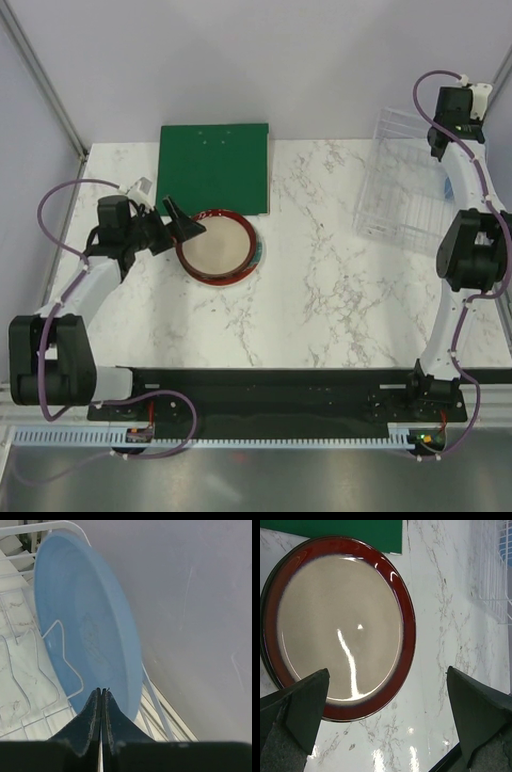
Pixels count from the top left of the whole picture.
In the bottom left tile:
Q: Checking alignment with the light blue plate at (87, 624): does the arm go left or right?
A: Left.
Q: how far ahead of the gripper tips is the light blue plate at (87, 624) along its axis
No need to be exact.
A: 4 in.
